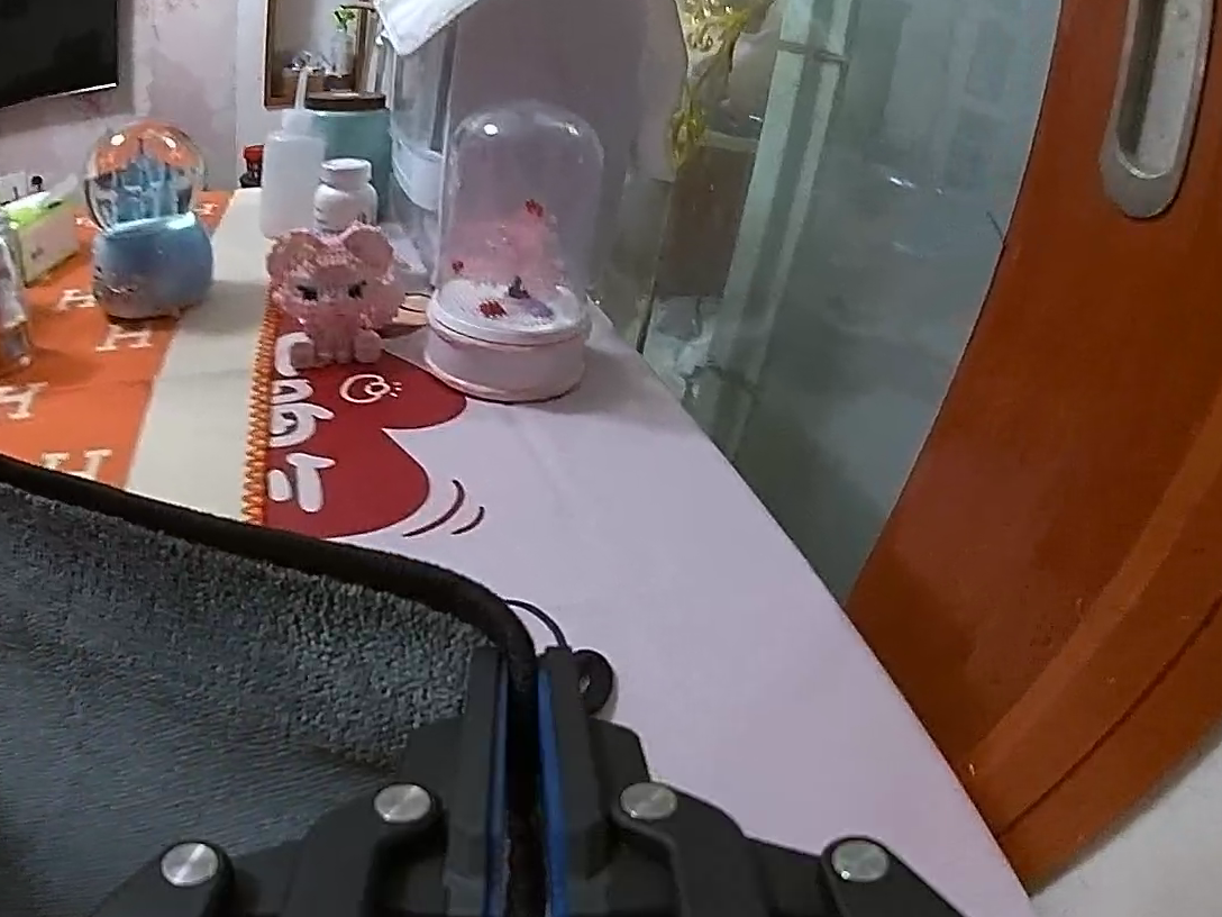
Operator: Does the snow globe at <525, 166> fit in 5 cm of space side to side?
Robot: No.
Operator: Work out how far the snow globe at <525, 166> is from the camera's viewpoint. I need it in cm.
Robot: 36.6
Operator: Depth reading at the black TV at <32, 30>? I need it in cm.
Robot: 128.9
